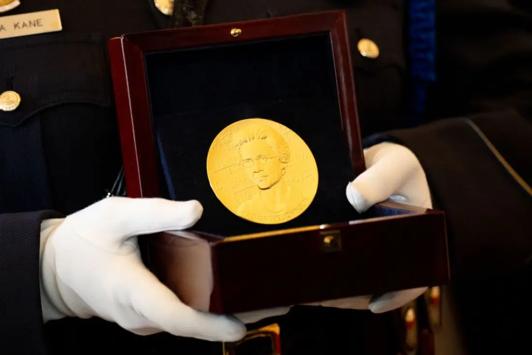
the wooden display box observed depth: 67.2cm
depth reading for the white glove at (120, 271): 58.7cm
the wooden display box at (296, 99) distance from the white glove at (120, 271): 18.6cm
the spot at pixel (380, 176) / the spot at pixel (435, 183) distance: 7.5cm
